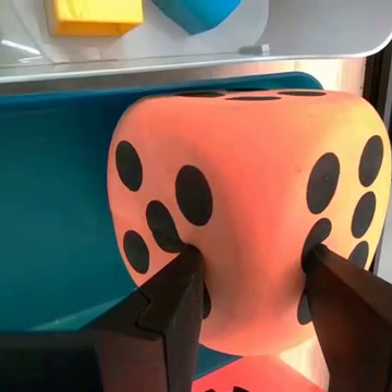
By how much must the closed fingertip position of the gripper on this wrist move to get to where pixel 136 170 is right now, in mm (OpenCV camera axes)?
(-36, -27, 5)

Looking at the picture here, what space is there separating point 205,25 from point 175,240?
0.103 metres

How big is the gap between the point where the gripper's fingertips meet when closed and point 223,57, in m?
0.108

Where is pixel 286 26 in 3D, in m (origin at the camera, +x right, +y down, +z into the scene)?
(0.046, -0.086, 0.176)

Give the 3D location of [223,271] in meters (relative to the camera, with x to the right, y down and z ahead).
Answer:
(0.008, 0.020, 0.093)

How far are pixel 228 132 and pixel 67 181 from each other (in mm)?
109

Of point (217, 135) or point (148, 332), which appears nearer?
point (148, 332)

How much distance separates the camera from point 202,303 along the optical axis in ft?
0.315

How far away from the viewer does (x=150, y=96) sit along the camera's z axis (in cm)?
11.9

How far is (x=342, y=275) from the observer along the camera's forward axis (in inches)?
3.09

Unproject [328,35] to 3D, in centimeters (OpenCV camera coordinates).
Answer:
(5.8, -7.0, 14.9)

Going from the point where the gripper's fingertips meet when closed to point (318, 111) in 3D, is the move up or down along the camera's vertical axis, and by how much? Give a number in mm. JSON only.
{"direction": "up", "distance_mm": 42}

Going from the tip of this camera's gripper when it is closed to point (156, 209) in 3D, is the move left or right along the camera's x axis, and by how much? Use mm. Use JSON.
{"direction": "left", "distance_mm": 30}

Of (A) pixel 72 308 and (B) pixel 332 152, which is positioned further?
(A) pixel 72 308

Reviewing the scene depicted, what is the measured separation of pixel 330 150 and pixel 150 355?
65 millimetres

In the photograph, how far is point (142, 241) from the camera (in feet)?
0.398

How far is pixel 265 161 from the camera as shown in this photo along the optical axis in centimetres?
8.4

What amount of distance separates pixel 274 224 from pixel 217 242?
16 millimetres

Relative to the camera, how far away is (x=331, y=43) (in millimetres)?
146

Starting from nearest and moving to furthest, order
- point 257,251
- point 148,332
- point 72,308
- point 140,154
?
point 148,332, point 257,251, point 140,154, point 72,308

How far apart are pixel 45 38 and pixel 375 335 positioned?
0.159m

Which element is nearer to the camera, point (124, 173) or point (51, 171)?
point (124, 173)

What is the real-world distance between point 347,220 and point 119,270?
0.132 meters

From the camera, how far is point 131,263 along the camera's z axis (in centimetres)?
13.2

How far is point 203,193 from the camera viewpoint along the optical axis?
0.301ft

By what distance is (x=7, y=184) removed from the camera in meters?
0.161

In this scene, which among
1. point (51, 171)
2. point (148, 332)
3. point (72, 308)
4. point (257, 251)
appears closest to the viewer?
point (148, 332)
